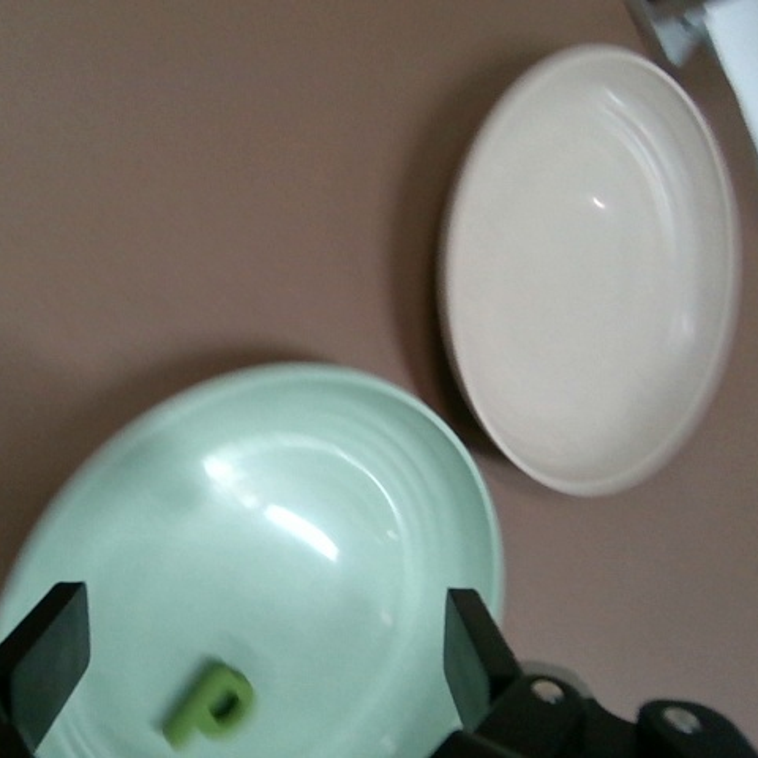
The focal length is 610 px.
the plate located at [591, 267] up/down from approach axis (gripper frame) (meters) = 0.109 up
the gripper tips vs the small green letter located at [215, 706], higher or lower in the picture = higher
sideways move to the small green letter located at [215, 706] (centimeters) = 2.4 left
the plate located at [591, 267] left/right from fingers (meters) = 0.154 right
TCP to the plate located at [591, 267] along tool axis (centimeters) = 15.3
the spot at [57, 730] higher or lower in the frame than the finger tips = lower
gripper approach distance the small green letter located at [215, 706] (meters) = 0.057
